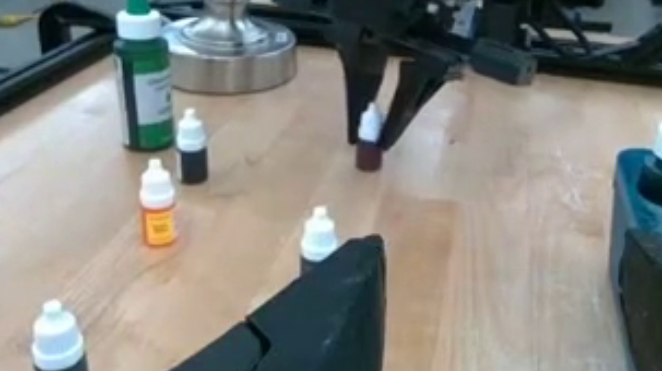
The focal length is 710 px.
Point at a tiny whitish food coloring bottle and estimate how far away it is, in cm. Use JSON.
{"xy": [156, 182], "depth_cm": 38.5}
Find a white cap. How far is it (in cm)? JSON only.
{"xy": [60, 345], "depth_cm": 27.3}
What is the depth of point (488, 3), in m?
0.721
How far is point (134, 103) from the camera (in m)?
0.476
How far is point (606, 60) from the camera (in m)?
0.713
